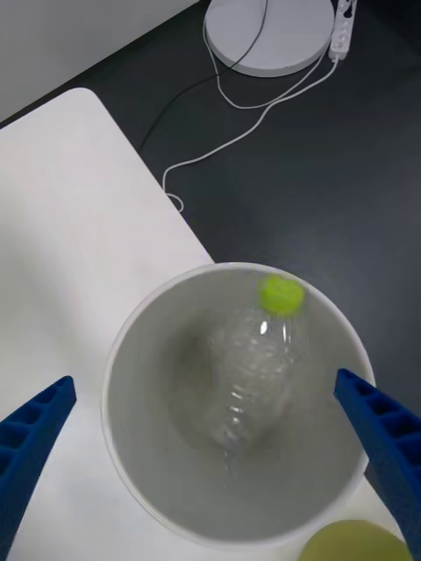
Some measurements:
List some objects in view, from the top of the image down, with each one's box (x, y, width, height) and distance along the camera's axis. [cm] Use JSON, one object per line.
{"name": "white round base", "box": [205, 0, 129, 77], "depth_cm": 153.5}
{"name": "white power strip", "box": [329, 0, 28, 60], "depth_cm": 149.2}
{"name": "white bucket", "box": [102, 263, 272, 286], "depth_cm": 28.8}
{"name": "yellow-green round object", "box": [259, 274, 46, 42], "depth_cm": 29.3}
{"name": "clear plastic bottle", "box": [207, 275, 101, 177], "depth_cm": 46.1}

